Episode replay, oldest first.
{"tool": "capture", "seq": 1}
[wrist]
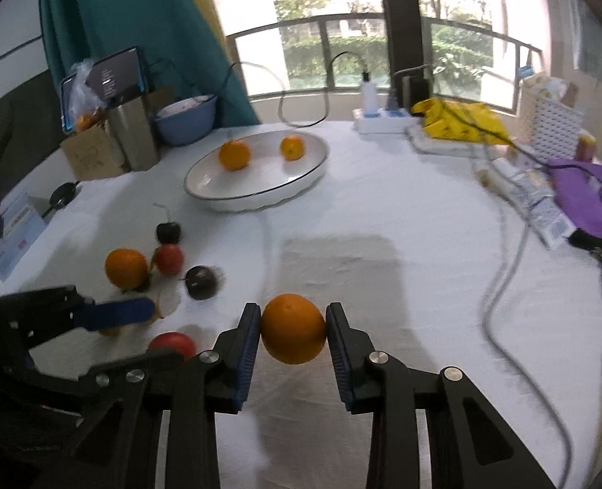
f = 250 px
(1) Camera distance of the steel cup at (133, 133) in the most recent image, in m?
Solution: 0.354
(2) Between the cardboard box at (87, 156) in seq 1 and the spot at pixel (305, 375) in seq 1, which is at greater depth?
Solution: cardboard box at (87, 156) in seq 1
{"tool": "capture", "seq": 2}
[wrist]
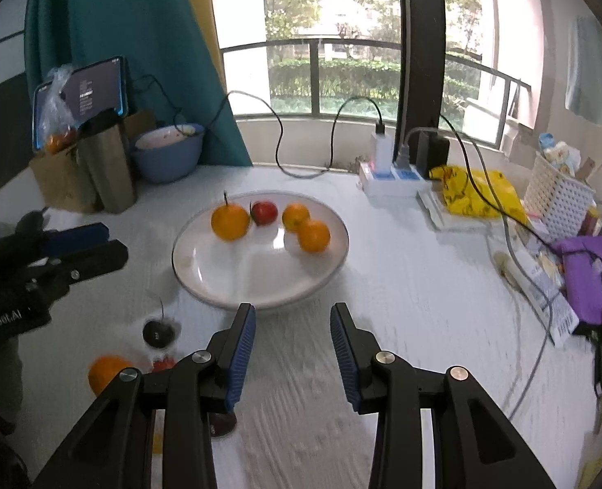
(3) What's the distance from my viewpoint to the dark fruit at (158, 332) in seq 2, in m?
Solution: 0.170
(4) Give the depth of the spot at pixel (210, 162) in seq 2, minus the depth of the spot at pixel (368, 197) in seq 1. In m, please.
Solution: 0.213
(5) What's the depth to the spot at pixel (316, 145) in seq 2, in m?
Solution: 1.787
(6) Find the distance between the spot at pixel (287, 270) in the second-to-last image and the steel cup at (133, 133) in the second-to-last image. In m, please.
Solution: 0.404
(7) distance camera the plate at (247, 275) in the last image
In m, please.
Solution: 0.240
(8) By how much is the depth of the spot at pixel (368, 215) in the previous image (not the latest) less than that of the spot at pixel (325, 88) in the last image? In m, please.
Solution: 1.375
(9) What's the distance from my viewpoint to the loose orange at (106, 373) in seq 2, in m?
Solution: 0.121
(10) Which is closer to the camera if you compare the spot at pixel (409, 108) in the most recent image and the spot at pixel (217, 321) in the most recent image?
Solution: spot at pixel (217, 321) in the most recent image
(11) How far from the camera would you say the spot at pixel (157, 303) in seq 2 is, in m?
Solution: 0.214
